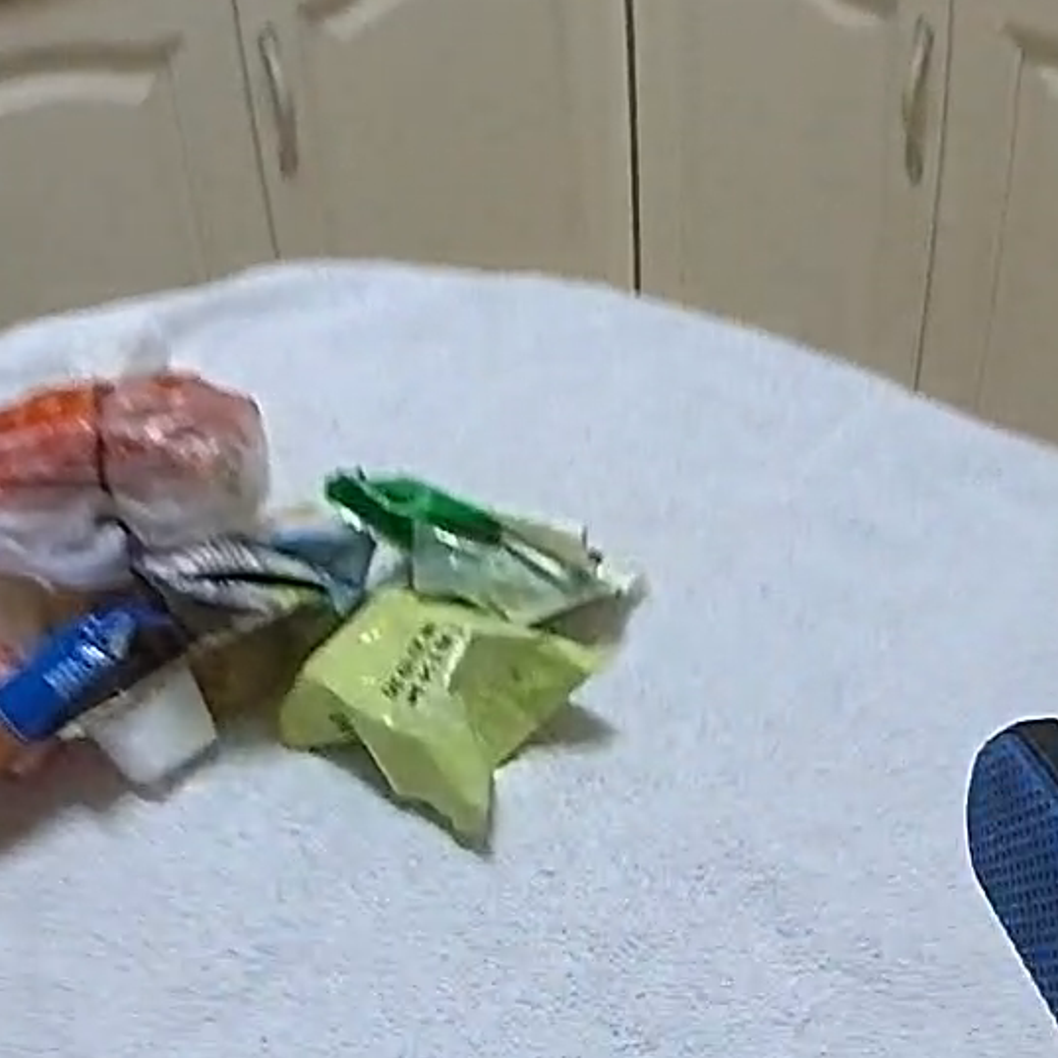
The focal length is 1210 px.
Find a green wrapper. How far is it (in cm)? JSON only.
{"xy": [445, 691], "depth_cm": 27.8}
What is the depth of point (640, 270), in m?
1.389
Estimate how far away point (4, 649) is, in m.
0.294
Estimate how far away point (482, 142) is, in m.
1.204
